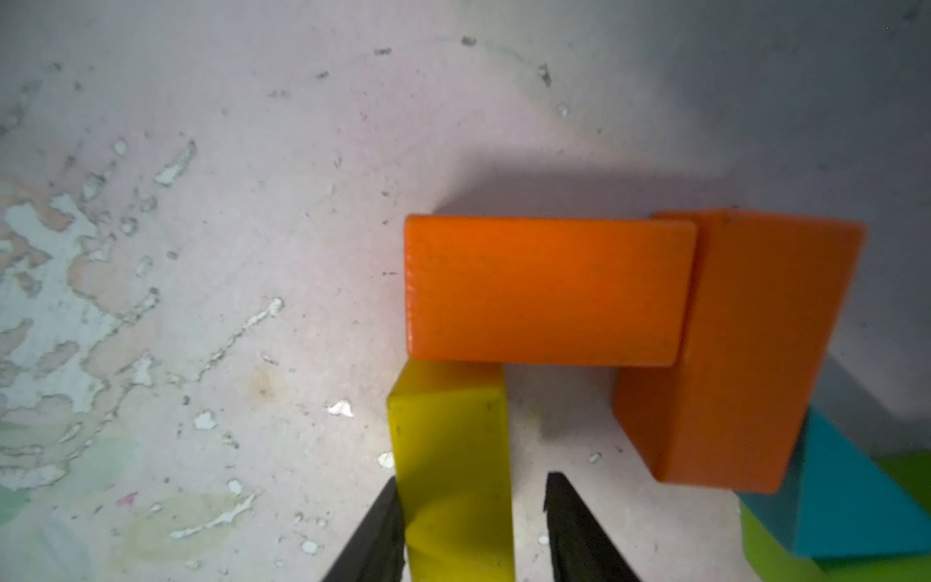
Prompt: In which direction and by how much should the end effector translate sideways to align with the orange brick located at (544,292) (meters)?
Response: right by 0.016 m

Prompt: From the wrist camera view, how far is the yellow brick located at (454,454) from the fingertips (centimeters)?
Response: 2.5 cm

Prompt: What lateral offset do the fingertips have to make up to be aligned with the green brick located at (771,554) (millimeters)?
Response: right by 94 mm

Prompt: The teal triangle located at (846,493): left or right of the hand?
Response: right

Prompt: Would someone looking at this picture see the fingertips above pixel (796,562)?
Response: yes

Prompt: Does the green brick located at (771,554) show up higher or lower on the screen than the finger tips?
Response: lower

